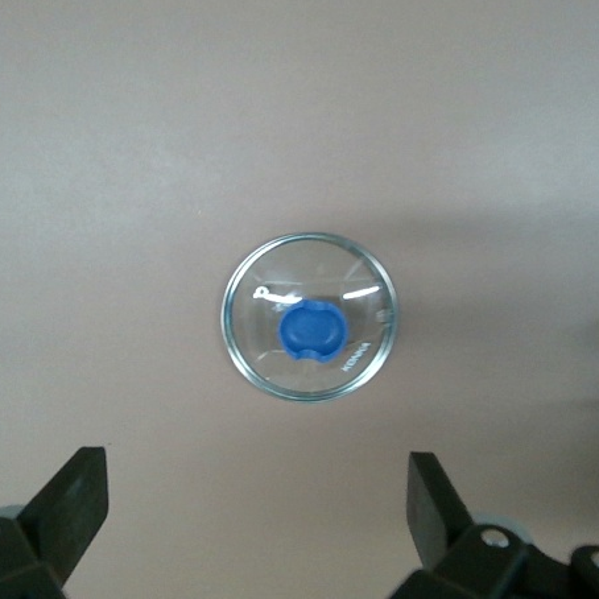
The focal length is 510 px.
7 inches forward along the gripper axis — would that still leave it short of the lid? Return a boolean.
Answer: true
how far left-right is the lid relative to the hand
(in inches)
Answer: 0.8 inches to the right, more or less.
